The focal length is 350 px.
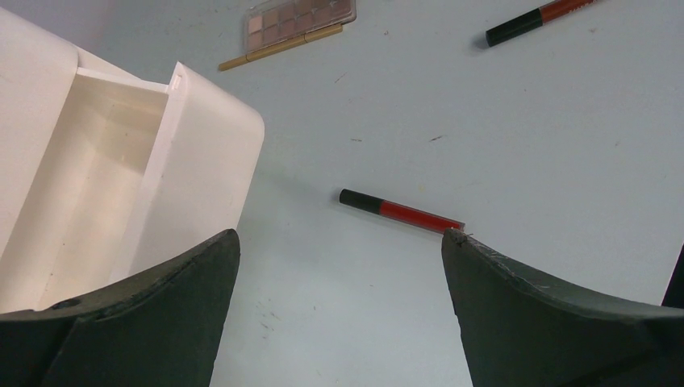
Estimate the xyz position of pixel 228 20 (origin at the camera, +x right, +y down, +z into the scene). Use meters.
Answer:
(-0.136, -0.207, 0.408)

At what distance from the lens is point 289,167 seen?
336 millimetres

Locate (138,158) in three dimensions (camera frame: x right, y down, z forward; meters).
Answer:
(-0.176, -0.031, 0.295)

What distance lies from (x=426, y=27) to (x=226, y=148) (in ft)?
0.67

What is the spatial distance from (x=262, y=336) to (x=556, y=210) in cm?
26.3

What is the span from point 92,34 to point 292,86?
1.245ft

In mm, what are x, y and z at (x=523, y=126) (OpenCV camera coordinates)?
(134, -52, 258)

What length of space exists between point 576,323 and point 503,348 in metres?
0.03

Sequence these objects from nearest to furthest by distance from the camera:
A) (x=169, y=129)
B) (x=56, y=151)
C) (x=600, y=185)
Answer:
(x=169, y=129)
(x=600, y=185)
(x=56, y=151)

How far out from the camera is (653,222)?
21.8cm

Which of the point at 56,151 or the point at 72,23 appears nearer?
the point at 56,151

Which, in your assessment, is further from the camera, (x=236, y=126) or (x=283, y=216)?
(x=283, y=216)

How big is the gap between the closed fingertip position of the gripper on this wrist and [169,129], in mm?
119

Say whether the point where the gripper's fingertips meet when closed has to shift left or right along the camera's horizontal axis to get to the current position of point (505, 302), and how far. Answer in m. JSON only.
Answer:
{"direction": "right", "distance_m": 0.044}

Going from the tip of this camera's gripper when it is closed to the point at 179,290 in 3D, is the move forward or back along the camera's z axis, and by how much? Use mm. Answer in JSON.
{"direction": "back", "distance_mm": 55}

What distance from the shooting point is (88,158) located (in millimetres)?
306

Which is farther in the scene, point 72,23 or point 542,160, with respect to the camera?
point 72,23

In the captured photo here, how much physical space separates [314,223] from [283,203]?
0.04m

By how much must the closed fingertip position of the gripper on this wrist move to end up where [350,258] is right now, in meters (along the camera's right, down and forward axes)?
(0.007, 0.036, 0.145)

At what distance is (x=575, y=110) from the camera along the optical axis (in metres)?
0.25

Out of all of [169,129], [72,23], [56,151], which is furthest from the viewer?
[72,23]

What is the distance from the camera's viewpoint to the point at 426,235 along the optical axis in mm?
272

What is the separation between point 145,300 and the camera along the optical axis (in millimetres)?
79

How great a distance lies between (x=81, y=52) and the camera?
247 millimetres

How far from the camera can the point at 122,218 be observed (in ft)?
0.95

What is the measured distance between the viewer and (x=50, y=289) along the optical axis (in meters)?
0.31

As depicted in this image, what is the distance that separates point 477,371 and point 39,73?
29.6cm
